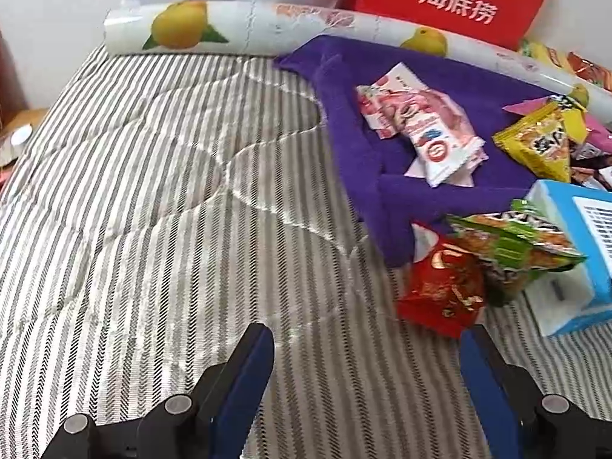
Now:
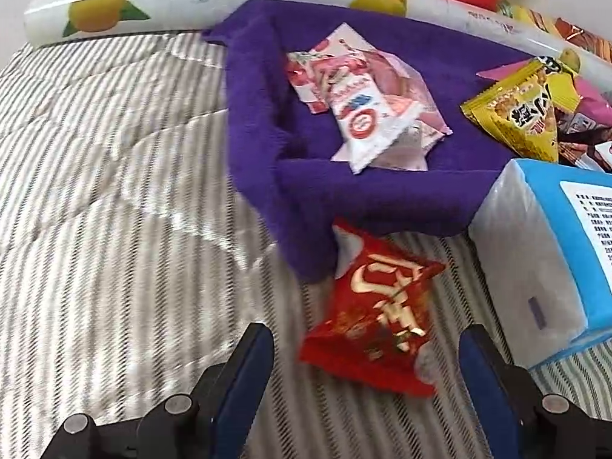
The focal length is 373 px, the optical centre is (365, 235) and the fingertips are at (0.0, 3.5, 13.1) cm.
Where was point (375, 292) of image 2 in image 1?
[449, 269]
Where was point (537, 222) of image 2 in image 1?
[557, 226]
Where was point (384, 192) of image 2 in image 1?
[452, 201]
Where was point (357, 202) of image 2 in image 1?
[433, 208]
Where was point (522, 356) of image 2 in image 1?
[545, 323]
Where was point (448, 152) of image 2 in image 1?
[486, 173]
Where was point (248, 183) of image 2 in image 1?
[354, 191]
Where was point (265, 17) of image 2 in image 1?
[340, 55]
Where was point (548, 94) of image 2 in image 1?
[563, 129]
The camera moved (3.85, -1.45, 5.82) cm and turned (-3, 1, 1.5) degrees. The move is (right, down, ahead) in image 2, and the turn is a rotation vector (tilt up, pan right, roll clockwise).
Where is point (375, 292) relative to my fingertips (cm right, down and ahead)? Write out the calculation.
Match in image 1: (449, 269)
Lens distortion: small
With the camera's turn undone = (449, 269) rotated by (3, -1, -1.5) degrees = (443, 247)
Disparity in x = 443 - 375 = 68 px
Pixels from centre = 443 - 365 = 78 px
Depth = (focal length * move right - pixels from centre * move ahead) / disparity = (373 * 3.85 - 78 * 5.82) / 68 = (1436.05 - 453.96) / 68 = 982.09 / 68 = 14.4 cm
Right of the camera = (x - centre x) * depth / focal length = (375 - 365) * 14.4 / 373 = 0.4 cm
Down from the camera = (y - centre y) * depth / focal length = (292 - 235) * 14.4 / 373 = 2.2 cm
Offset = (right, down, depth) - fingertips = (0.4, 2.2, 14.4) - (0.0, 3.5, 13.1) = (0.4, -1.3, 1.3) cm
Between the fingers? no
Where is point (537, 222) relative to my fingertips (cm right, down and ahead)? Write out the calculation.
Match in image 1: (557, 226)
Lens distortion: too large to triangulate
Estimated depth: about 15.0 cm
Right of the camera: about 7.5 cm
Down from the camera: about -0.6 cm
Offset = (right, down, depth) - fingertips = (7.5, -0.6, 15.0) - (0.0, 3.5, 13.1) = (7.5, -4.1, 1.9) cm
Between the fingers? no
